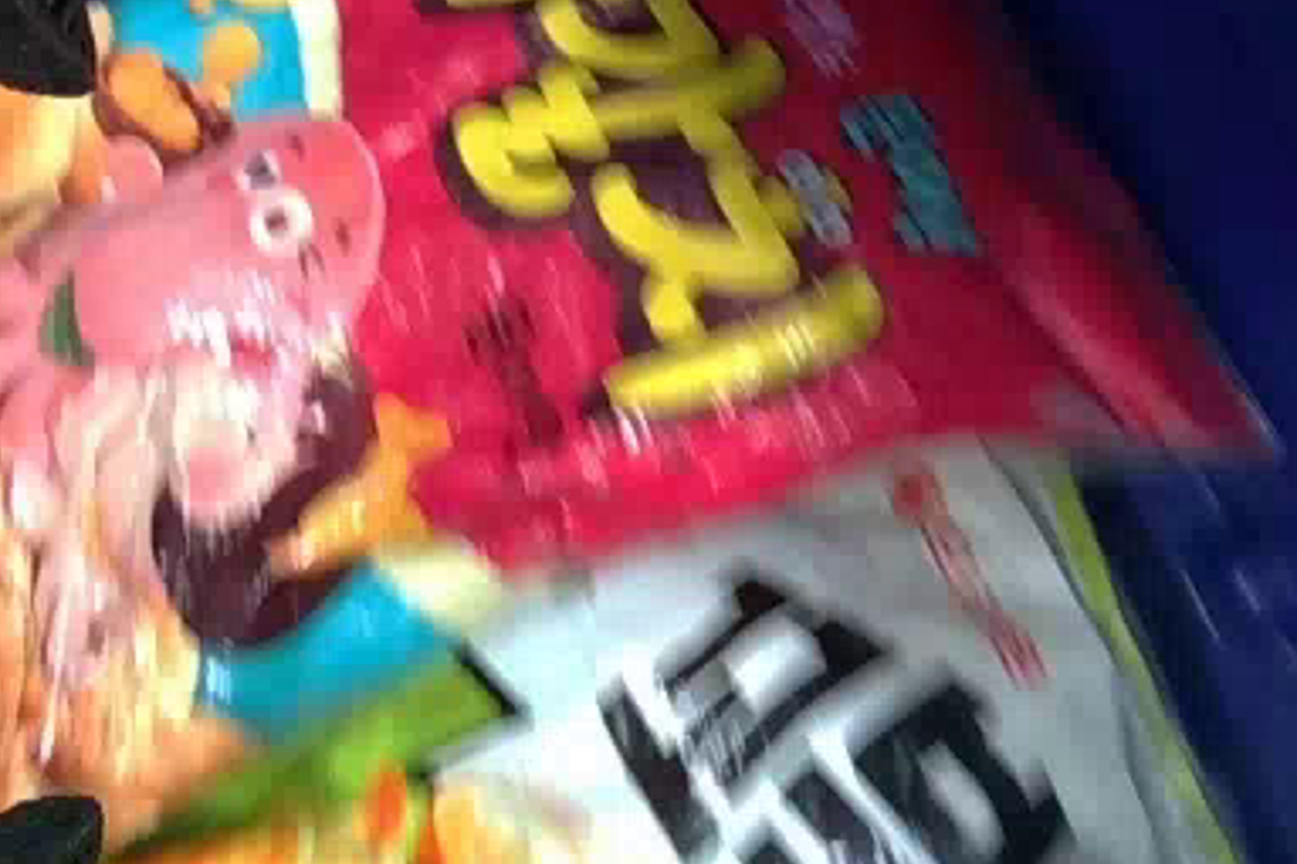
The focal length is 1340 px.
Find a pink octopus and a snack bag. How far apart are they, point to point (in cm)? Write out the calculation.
Pink octopus: pixel (154, 337), depth ≈ 21.7 cm
Snack bag: pixel (523, 211), depth ≈ 21.1 cm
Offset across the image ≈ 6.3 cm
Depth offset = 21.7 - 21.1 = 0.6 cm
Total distance = √(offset across the image² + depth offset²) = √(6.3² + 0.6²) = 6.3 cm
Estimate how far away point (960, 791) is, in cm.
21.3
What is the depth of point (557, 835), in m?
0.214
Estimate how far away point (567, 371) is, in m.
0.204
